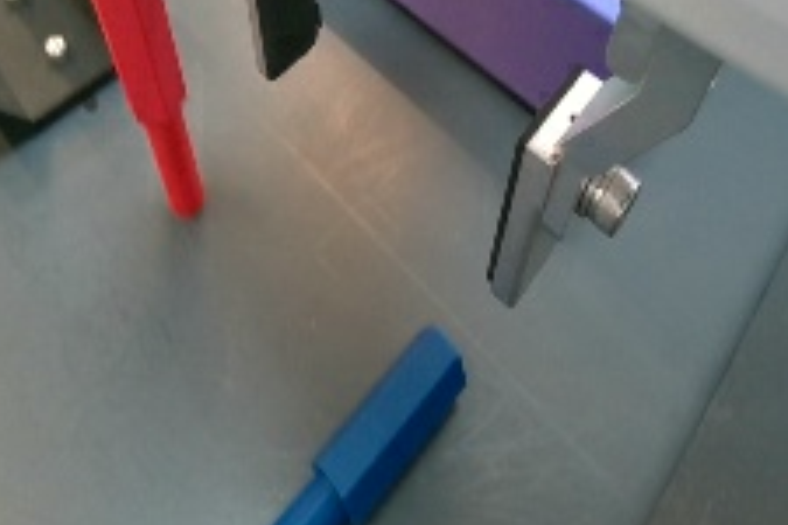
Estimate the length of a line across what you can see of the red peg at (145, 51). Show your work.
Physical size ~ 2.0 cm
Edge pixels: (113, 62), (172, 42)
Size in the image = sqrt((172 - 113)**2 + (62 - 42)**2) = 62 px
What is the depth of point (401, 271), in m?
0.228
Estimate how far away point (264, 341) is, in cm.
21.3
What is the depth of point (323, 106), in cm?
27.0
